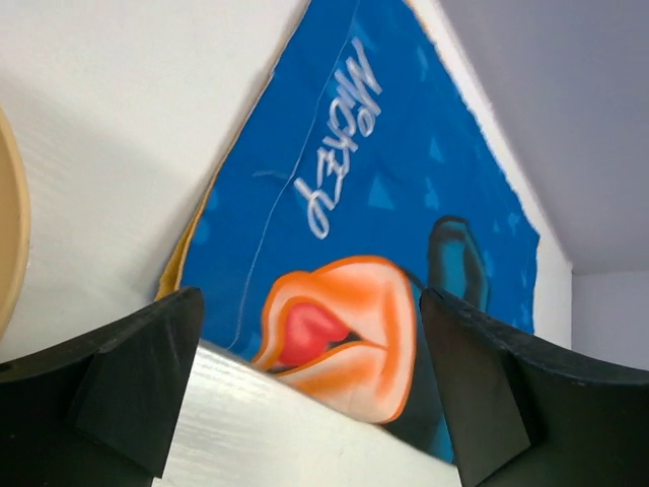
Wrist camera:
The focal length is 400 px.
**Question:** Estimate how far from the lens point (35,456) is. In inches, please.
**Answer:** 2.6 inches

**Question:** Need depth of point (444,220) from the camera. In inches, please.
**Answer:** 16.7 inches

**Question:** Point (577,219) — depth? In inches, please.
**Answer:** 31.1 inches

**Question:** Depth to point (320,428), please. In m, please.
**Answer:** 0.263 metres

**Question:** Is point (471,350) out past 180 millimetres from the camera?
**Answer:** no

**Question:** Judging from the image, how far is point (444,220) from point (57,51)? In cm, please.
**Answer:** 35.5 centimetres

